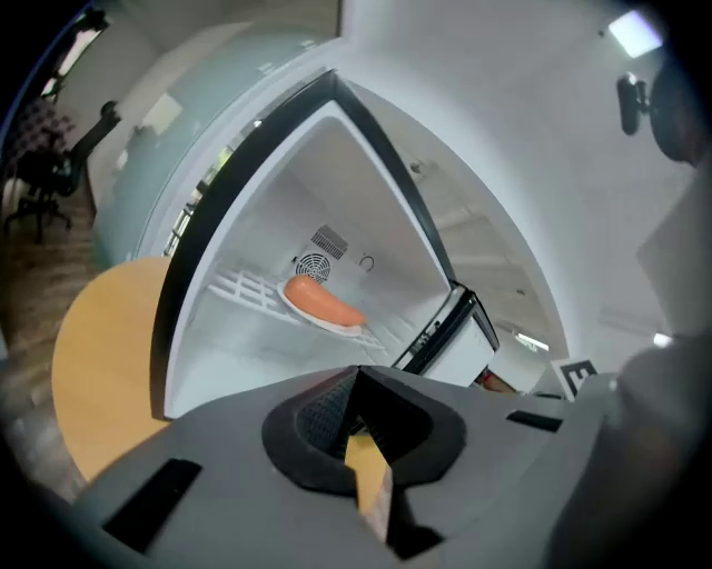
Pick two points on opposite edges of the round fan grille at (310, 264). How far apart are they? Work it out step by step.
Actual size ≈ 7.2 cm
Endpoints: (299, 260), (328, 272)
Size in pixels = √((328 − 299)² + (272 − 260)²) = 31 px
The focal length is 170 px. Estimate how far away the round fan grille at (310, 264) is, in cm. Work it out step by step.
Depth = focal length × actual size / size in pixels = 170 × 7.2 / 31 = 39.5 cm
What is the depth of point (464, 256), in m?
3.635
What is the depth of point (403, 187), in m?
0.160
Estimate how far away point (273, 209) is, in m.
0.282
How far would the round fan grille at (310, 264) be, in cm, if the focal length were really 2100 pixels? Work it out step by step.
Depth = focal length × actual size / size in pixels = 2100 × 7.2 / 31 = 487.7 cm
